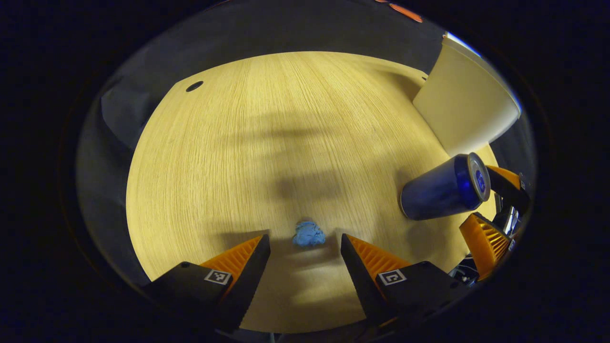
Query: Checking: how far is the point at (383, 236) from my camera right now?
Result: 16.1 centimetres, roughly.
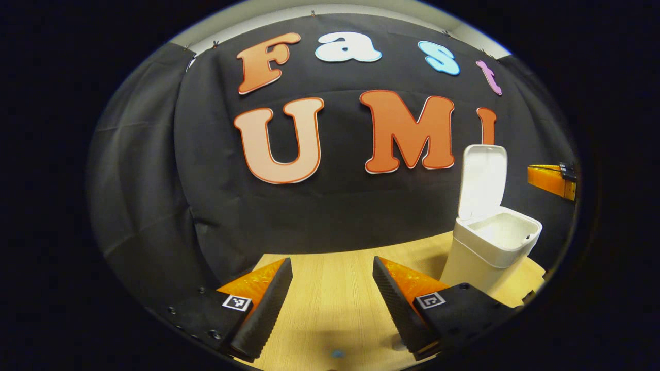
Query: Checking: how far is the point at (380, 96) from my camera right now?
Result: 42.6 centimetres, roughly.
